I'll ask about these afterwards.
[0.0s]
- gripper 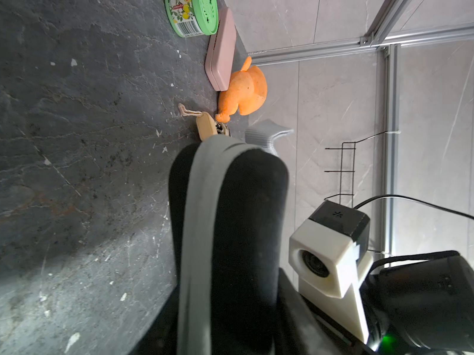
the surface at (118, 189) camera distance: 20.4cm
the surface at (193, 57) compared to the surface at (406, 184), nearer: the surface at (193, 57)
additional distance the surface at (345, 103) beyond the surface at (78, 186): 53.8cm
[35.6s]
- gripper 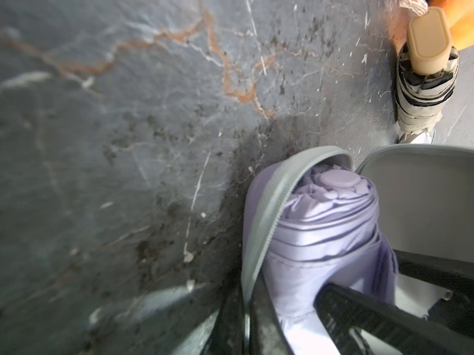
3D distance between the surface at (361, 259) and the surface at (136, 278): 8.6cm
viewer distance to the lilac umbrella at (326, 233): 7.6cm
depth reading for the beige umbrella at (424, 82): 18.3cm
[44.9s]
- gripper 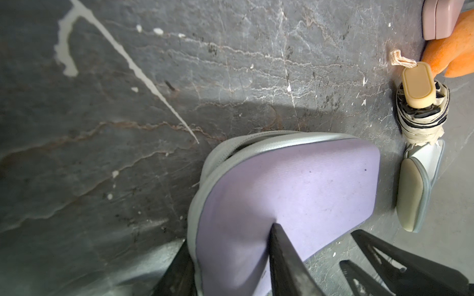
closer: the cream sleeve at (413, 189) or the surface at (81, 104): the surface at (81, 104)
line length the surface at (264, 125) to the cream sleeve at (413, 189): 40.9cm
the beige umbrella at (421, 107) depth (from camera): 22.2cm
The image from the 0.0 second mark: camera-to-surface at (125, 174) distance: 21.2cm
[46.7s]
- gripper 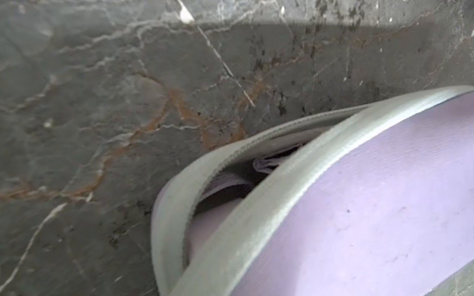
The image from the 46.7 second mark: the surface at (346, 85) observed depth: 13.9cm
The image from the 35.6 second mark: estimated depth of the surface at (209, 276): 8.5cm
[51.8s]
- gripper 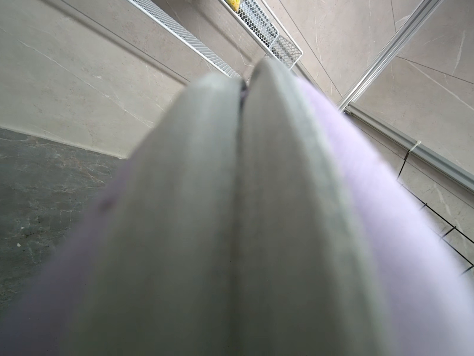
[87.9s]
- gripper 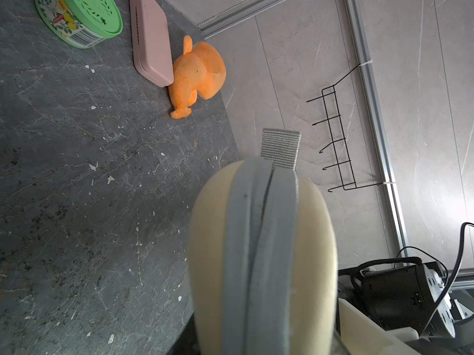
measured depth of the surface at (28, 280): 20.3cm
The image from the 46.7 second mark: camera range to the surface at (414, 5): 15.4cm
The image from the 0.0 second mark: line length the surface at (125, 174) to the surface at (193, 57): 23.5cm
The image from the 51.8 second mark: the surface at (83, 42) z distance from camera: 35.5cm
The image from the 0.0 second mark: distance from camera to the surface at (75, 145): 16.2cm
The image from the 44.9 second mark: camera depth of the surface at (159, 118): 8.0cm
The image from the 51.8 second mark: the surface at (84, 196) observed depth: 36.3cm
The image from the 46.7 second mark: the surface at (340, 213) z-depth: 8.9cm
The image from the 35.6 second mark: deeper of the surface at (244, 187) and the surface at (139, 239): the surface at (244, 187)
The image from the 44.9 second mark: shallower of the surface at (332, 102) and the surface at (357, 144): the surface at (357, 144)
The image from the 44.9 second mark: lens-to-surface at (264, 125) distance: 11.9cm
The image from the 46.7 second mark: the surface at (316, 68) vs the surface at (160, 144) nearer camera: the surface at (160, 144)
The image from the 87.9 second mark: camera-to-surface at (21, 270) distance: 20.0cm
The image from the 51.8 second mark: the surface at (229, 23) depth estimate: 42.7cm
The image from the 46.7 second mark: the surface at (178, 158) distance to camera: 10.2cm
